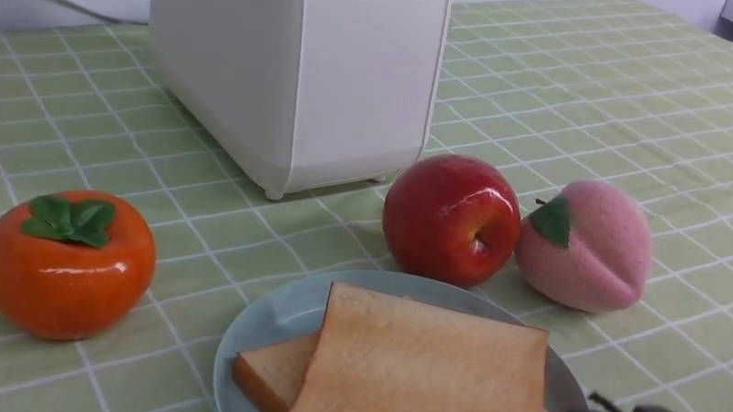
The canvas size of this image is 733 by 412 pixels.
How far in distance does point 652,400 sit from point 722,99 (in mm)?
547

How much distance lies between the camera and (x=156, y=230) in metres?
0.498

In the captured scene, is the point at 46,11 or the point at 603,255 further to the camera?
the point at 46,11

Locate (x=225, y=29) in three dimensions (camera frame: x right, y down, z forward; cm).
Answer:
(-9.2, -11.5, 53.8)

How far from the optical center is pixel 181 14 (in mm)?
593

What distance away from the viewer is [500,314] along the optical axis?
0.455m

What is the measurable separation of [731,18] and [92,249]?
119.4 cm

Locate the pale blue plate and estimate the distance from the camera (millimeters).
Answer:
(241, 332), 411 millimeters

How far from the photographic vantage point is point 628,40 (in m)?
1.057

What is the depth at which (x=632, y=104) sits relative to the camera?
86.0 cm

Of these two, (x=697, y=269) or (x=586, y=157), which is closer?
(x=697, y=269)

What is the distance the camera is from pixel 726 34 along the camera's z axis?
1.330 meters

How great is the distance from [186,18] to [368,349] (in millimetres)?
306

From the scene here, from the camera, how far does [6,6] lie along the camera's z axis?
0.736 m

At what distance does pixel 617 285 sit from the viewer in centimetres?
47.8

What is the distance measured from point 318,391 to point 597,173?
1.374 ft

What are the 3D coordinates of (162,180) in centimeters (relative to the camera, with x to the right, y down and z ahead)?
(-13.8, -1.8, 55.0)

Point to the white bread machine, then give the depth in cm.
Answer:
(302, 48), 47.3 cm

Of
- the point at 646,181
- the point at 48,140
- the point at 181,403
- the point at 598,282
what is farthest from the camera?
the point at 646,181
